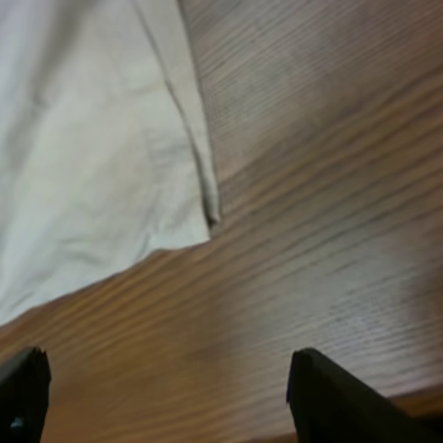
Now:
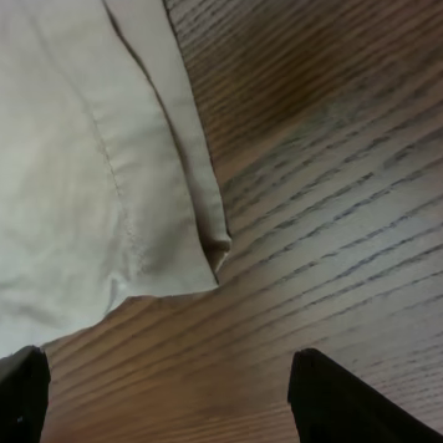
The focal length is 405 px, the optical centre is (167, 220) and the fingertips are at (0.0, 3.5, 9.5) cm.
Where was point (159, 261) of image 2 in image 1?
[177, 221]
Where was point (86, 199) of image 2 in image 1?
[136, 182]
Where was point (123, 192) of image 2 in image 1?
[160, 178]
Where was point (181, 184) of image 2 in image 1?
[195, 177]
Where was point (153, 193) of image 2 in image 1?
[178, 180]
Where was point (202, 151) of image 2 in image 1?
[209, 161]
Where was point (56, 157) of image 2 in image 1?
[121, 158]
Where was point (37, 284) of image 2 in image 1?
[93, 238]
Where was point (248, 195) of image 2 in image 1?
[233, 192]
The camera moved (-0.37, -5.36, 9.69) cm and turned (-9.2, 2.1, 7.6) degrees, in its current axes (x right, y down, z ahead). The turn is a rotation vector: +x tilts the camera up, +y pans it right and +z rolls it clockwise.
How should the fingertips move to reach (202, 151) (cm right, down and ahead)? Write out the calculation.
In image 1: (209, 161)
Lens distortion: small
Corrected for the turn = (209, 161) rotated by (9.2, -2.1, -7.6) degrees = (183, 89)
Disparity in y = 89 - 151 = -62 px
Pixels from centre = 89 - 220 = -131 px
Depth = (focal length × move down - pixels from centre × move ahead) / disparity = (405 × (-5.36) - (-131) × 9.69) / (-62) = (-2170.8 - (-1269.39)) / (-62) = -901.41 / (-62) = 14.5 cm
Right of the camera = (x - centre x) × depth / focal length = (202 - 167) × 14.5 / 405 = 1.3 cm
Down from the camera = (y - centre y) × depth / focal length = (151 - 220) × 14.5 / 405 = -2.5 cm
From the fingertips = (right, down, depth) - fingertips = (1.3, -2.5, 14.5) - (0.0, 3.5, 9.5) = (1.3, -6.0, 5.0) cm
Between the fingers? no
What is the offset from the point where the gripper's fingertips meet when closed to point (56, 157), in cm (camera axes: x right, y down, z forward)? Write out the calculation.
In image 1: (121, 158)
Lens distortion: small
Corrected for the turn = (121, 158) rotated by (9.2, -2.1, -7.6) degrees = (91, 97)
Disparity in y = 97 - 157 = -60 px
Pixels from centre = 97 - 220 = -123 px
Depth = (focal length × move down - pixels from centre × move ahead) / disparity = (405 × (-5.36) - (-123) × 9.69) / (-60) = (-2170.8 - (-1191.87)) / (-60) = -978.93 / (-60) = 16.3 cm
Right of the camera = (x - centre x) × depth / focal length = (56 - 167) × 16.3 / 405 = -4.5 cm
Down from the camera = (y - centre y) × depth / focal length = (157 - 220) × 16.3 / 405 = -2.5 cm
From the fingertips = (right, down, depth) - fingertips = (-4.5, -2.5, 16.3) - (0.0, 3.5, 9.5) = (-4.5, -6.0, 6.8) cm
Between the fingers? no
